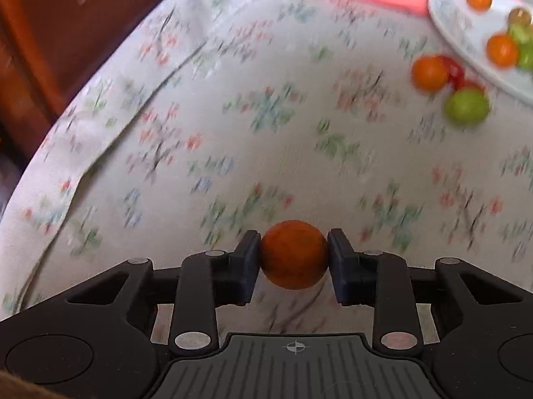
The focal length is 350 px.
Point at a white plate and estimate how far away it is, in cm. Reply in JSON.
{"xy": [468, 30], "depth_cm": 31.6}
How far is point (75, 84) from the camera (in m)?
0.231
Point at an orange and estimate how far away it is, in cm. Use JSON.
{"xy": [292, 250], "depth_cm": 13.0}
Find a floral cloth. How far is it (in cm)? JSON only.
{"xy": [261, 101], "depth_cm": 25.0}
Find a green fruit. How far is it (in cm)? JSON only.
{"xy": [468, 107], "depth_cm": 23.1}
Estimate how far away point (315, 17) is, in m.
0.320
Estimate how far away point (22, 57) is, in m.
0.179
